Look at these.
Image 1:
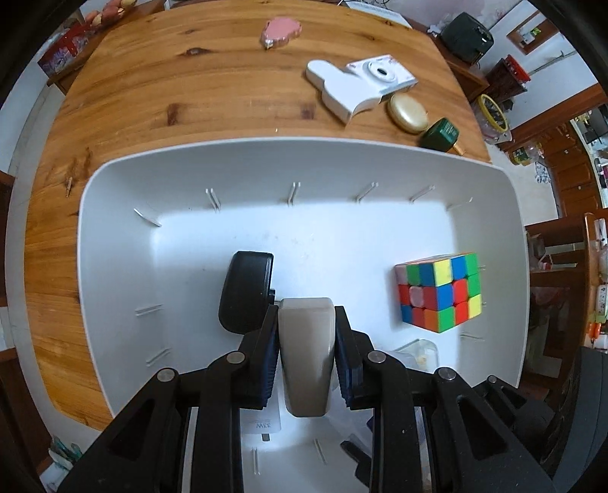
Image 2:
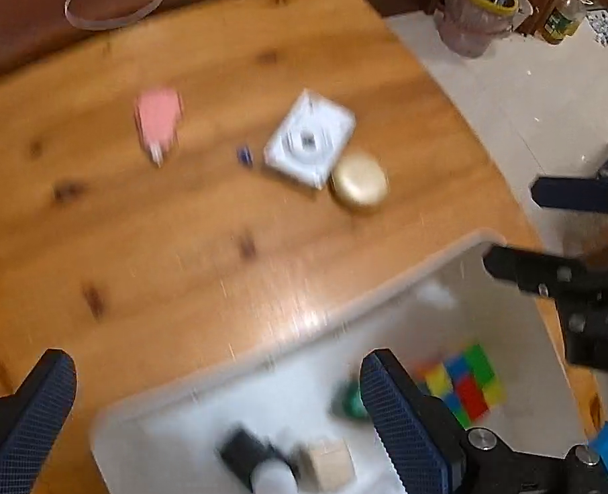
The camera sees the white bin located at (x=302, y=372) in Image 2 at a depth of 30.5 centimeters.
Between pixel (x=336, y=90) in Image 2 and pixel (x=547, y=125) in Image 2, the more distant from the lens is pixel (x=547, y=125) in Image 2.
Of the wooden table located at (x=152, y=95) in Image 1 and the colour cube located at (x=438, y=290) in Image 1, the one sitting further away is the wooden table.
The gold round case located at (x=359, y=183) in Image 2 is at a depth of 35.2 centimeters.
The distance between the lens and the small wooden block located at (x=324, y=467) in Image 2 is 23.3 centimeters.
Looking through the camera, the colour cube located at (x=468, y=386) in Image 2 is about 26.7 centimeters away.
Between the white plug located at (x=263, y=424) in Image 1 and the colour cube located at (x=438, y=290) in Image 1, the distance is 15.9 centimeters.
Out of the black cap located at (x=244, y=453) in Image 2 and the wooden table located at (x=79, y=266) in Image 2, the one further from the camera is the wooden table.
